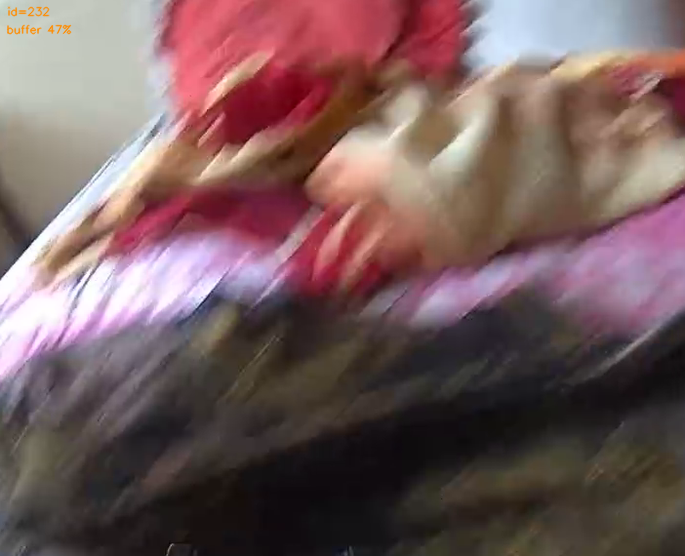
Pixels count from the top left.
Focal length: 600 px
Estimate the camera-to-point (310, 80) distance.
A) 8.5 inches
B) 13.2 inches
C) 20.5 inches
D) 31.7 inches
B
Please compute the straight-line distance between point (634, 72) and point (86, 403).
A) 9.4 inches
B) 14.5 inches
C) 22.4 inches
B
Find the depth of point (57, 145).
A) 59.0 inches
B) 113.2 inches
A
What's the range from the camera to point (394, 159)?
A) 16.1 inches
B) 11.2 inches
B
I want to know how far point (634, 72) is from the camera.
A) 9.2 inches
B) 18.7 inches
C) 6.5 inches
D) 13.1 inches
D
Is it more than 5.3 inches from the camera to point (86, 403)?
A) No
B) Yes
B
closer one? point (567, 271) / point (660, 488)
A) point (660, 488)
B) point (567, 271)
A
